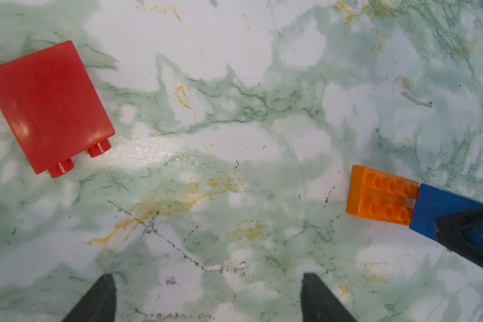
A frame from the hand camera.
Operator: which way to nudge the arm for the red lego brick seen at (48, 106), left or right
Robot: left
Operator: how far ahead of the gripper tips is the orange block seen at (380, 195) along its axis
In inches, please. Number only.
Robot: 3.7
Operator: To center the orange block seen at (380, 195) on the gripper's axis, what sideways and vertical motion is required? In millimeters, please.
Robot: 122 to the right; 42 down
